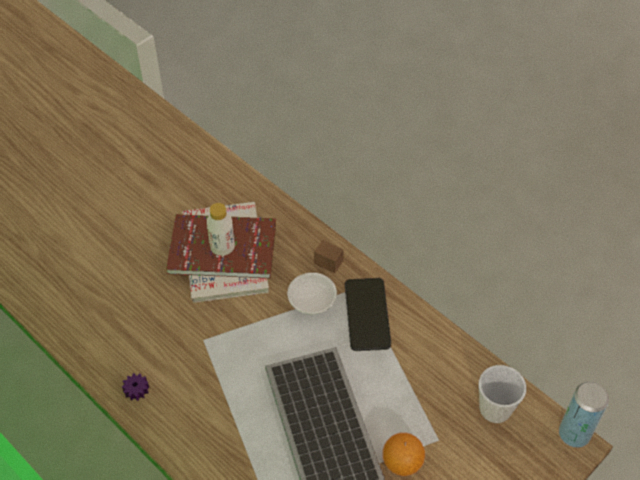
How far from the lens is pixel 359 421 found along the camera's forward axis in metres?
1.647

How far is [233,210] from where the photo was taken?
6.283ft

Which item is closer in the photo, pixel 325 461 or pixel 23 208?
pixel 325 461

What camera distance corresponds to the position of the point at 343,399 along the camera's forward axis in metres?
1.671

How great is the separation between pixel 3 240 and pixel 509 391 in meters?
0.981

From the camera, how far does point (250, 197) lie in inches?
76.96

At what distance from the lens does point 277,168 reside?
3255 millimetres

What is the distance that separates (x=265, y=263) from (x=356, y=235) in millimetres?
1286

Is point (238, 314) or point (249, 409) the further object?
point (238, 314)

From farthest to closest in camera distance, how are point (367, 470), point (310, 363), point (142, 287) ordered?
point (142, 287) > point (310, 363) > point (367, 470)

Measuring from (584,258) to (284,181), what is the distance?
975 millimetres

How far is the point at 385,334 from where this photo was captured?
175.5 centimetres

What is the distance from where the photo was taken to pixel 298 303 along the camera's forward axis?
1.798 meters

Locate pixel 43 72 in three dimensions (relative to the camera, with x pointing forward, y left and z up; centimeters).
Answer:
(216.6, 60.4, 36.6)

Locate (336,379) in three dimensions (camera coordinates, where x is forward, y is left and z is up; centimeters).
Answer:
(169.2, -2.8, -23.8)

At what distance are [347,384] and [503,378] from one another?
262mm

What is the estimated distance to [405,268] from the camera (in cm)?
301.4

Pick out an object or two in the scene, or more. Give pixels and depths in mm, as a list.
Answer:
- gear (135, 387): 1679 mm
- keyboard (322, 418): 1650 mm
